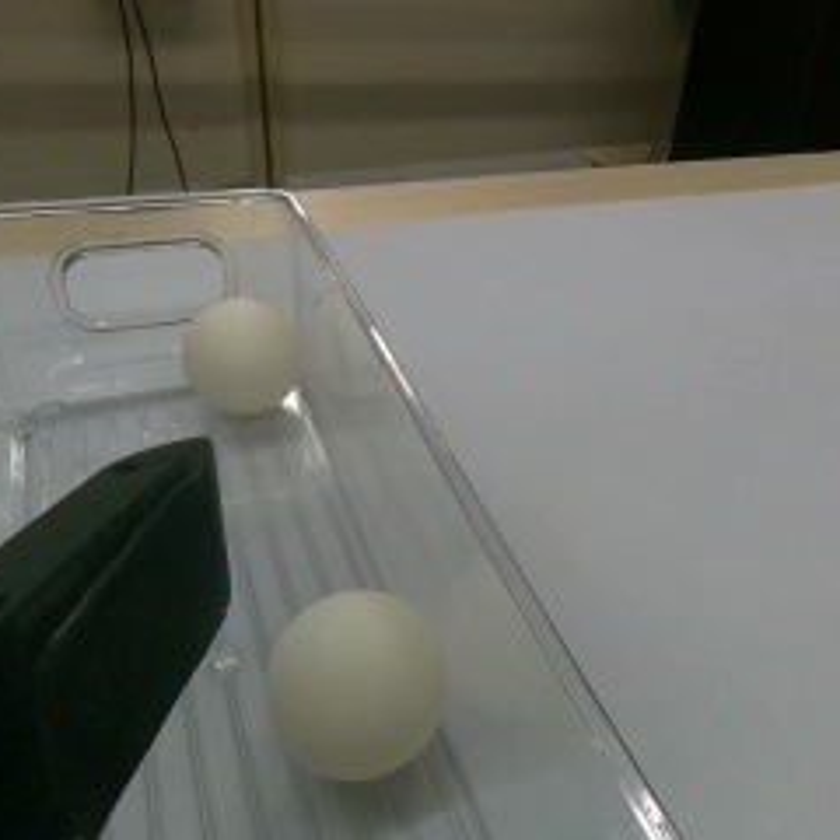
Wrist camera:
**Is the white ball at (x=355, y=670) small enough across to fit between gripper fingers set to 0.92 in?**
No

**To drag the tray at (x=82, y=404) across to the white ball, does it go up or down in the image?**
Down

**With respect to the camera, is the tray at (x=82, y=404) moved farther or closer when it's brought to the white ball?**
Closer

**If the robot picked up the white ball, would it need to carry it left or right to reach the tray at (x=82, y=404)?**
Left

